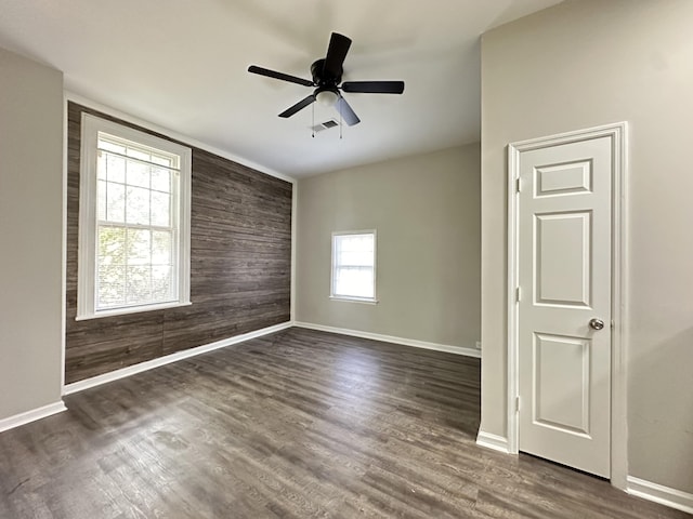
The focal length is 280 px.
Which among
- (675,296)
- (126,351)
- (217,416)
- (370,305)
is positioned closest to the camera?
(675,296)

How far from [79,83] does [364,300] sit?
446cm

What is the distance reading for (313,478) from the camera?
68.2 inches

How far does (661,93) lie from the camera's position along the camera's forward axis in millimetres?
1599

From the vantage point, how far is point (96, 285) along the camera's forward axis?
306 centimetres

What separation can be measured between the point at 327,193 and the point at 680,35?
14.9 ft

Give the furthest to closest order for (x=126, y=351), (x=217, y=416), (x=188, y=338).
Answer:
(x=188, y=338)
(x=126, y=351)
(x=217, y=416)

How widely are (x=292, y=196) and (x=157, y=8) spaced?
3.94 metres

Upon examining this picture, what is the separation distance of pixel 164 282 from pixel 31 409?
1.69 meters

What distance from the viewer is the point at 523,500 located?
1.58 meters

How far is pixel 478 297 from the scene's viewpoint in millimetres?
4023

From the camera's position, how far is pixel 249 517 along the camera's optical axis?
57.5 inches

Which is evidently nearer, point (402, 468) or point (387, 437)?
point (402, 468)

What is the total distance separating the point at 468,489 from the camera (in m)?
1.65

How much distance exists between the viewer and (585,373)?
177 centimetres

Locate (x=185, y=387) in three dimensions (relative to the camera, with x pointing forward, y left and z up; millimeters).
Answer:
(2971, 1709, -1364)

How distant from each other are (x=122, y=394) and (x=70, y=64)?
3.10 m

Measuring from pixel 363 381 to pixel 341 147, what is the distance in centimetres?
328

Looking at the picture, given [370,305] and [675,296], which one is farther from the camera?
[370,305]

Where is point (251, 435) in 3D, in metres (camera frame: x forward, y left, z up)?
(2.17, 0.73, -1.36)

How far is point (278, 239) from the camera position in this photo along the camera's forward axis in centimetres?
551

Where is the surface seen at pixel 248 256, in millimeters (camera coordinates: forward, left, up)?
(4836, 1696, 47)

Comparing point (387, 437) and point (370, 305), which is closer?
point (387, 437)
